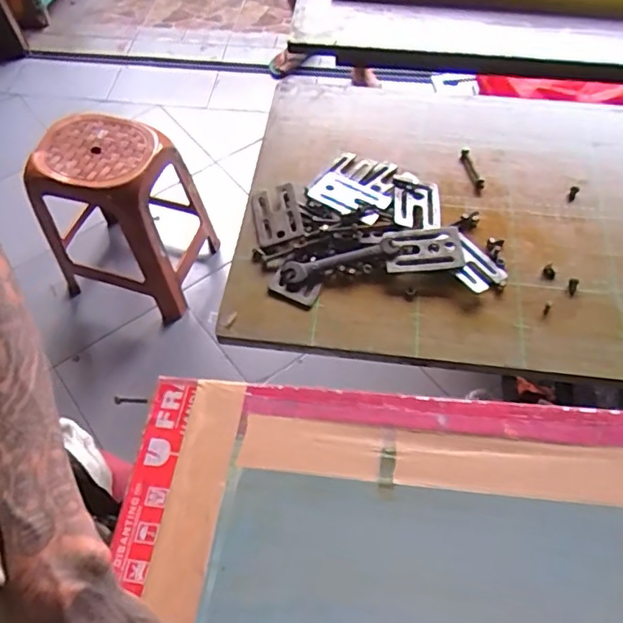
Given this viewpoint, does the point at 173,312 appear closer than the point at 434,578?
No

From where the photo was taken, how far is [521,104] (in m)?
0.716

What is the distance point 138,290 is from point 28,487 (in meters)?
1.272

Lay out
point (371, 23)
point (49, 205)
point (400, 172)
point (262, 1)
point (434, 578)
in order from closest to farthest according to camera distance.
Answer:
point (434, 578), point (400, 172), point (371, 23), point (49, 205), point (262, 1)

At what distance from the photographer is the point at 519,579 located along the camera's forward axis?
16.21 inches

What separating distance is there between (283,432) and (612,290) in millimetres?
353

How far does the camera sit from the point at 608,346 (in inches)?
20.79

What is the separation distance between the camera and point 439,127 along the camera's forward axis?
0.721 metres

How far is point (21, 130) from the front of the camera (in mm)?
1973

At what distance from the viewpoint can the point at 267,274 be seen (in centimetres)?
60.4

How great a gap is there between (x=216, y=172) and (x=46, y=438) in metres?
1.647

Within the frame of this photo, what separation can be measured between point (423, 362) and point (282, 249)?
193 millimetres

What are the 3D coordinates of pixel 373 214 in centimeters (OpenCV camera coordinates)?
(6.7, -10.5, 61.7)

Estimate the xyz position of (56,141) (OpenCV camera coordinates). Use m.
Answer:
(-0.614, -0.409, 1.364)

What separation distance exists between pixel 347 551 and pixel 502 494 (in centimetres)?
13.0

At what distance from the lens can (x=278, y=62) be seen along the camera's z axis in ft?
6.765

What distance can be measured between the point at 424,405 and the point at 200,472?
20.5 centimetres

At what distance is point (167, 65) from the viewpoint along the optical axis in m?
2.172

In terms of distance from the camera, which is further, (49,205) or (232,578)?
(49,205)

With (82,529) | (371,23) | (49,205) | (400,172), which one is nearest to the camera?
(82,529)

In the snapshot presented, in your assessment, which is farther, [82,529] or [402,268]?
[402,268]

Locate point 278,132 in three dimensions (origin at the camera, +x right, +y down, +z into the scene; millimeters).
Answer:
(-42, -228, 723)

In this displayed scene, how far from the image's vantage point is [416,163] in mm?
680
